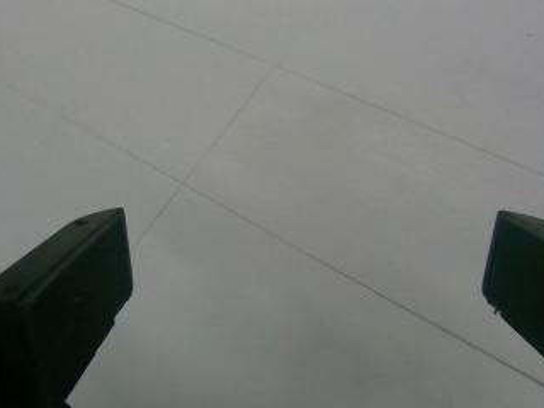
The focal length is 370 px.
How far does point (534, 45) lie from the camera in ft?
0.71

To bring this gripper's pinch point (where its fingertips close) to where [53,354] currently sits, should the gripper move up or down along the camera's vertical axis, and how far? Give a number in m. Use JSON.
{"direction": "down", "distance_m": 0.020}

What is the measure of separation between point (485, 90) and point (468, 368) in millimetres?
148

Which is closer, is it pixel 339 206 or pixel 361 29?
pixel 339 206

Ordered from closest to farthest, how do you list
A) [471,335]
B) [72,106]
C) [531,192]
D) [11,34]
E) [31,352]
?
[31,352], [471,335], [531,192], [72,106], [11,34]

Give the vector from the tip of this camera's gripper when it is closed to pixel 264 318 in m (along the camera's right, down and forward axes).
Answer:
(-0.012, 0.045, 0.054)

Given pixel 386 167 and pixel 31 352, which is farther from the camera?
pixel 386 167

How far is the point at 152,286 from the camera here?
0.580ft

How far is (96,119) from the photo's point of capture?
0.22m

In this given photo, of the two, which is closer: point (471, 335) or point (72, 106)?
point (471, 335)

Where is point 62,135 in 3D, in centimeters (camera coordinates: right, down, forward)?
(-12.5, -4.1, 21.8)

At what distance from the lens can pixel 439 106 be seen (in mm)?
205

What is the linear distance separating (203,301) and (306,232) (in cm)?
5.9

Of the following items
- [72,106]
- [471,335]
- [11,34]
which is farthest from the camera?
[11,34]

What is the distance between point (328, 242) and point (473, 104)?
115 millimetres

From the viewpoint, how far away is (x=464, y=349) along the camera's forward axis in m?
0.15

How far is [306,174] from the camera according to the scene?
19.5cm

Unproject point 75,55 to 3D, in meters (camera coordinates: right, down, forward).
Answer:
(-0.131, -0.099, 0.245)

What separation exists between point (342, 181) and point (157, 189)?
9.8 cm

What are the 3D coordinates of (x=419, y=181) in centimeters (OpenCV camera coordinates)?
(7.5, -1.2, 18.8)

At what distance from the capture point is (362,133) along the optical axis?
0.20 m

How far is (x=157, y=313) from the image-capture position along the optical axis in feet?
0.56

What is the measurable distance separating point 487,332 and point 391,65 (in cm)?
15.3

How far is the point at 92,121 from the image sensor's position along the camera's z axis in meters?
0.22

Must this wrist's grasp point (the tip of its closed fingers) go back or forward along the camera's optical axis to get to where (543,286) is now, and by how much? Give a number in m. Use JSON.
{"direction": "back", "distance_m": 0.037}

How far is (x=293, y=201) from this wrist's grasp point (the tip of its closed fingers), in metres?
0.08
